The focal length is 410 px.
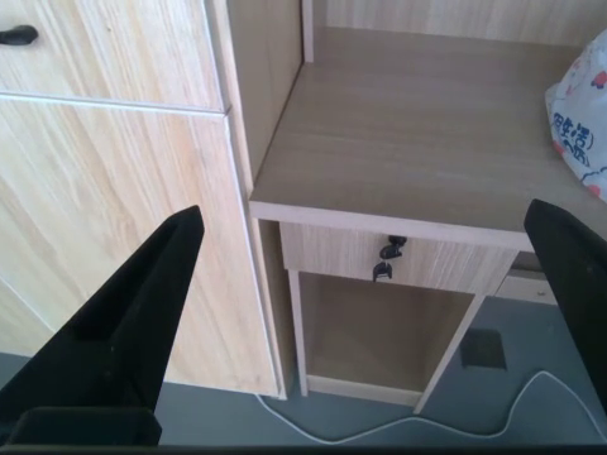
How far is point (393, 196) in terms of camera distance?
0.481 metres

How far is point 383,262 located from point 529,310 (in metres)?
0.877

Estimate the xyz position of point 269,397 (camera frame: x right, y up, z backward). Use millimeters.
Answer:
(-83, -425, -1034)

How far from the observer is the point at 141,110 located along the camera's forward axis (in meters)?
0.422

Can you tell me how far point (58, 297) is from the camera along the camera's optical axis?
78.9 cm

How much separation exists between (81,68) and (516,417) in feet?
3.638

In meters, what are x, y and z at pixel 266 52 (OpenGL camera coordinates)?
(-0.042, 0.198, -0.479)

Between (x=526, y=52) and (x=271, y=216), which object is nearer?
(x=271, y=216)

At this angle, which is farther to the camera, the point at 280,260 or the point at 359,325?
the point at 359,325

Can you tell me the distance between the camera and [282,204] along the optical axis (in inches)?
18.86

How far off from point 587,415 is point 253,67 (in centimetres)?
110.5

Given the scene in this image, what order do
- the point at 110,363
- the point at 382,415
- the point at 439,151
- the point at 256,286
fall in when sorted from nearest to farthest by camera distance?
the point at 110,363
the point at 439,151
the point at 256,286
the point at 382,415

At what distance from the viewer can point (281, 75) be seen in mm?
569

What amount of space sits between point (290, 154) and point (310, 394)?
71.3 cm

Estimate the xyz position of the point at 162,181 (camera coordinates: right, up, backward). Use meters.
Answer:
(-0.163, 0.052, -0.492)

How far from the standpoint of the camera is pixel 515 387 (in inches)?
40.23

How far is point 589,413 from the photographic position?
97.5 cm

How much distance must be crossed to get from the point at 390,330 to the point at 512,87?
599 mm

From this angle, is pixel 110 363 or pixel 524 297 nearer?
pixel 110 363

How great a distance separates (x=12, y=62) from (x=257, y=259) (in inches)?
13.40

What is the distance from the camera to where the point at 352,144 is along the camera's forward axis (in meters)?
0.544

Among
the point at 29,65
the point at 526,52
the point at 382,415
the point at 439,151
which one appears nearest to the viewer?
the point at 29,65

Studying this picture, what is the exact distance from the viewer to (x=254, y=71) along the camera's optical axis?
0.445 meters
